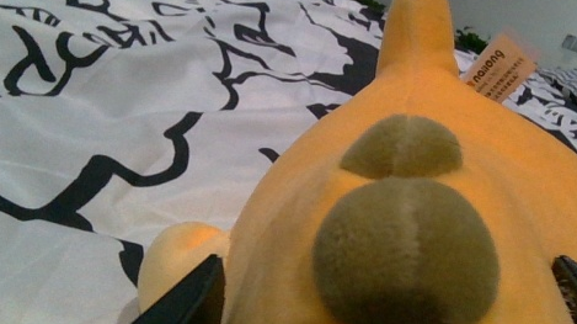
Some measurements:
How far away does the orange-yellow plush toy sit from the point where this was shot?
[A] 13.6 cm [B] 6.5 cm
[B]
